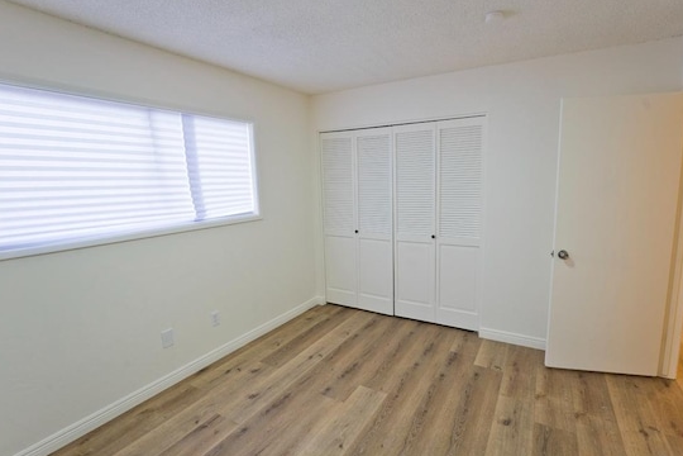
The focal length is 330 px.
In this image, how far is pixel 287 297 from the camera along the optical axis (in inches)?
144

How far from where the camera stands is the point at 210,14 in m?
1.90

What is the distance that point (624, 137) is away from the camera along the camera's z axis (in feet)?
7.02

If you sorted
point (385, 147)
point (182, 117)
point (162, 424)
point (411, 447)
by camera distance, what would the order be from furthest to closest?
point (385, 147), point (182, 117), point (162, 424), point (411, 447)

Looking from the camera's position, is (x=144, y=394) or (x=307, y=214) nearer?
(x=144, y=394)

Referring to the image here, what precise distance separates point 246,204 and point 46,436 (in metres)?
1.98

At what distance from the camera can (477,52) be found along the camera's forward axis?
96.1 inches

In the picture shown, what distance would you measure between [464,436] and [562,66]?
2707mm

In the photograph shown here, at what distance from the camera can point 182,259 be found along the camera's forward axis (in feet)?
8.72

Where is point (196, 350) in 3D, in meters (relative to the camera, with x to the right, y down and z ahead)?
(-1.15, 0.98, 2.79)

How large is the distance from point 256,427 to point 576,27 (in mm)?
3192

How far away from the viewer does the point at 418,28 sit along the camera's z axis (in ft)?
6.73

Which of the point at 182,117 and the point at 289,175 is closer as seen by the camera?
the point at 182,117

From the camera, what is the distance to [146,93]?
7.73ft

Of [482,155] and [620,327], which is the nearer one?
[620,327]

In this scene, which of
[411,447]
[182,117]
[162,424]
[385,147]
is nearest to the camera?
[411,447]

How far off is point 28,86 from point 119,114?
17.3 inches

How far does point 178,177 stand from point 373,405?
85.4 inches

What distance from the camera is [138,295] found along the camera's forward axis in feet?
7.86

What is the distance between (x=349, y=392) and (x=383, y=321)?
124cm

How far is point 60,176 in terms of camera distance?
6.62ft

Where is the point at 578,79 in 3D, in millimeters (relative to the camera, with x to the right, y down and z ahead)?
(1818, -1136, 2418)

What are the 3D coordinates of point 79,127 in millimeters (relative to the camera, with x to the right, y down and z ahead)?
(-1539, -597, 2080)
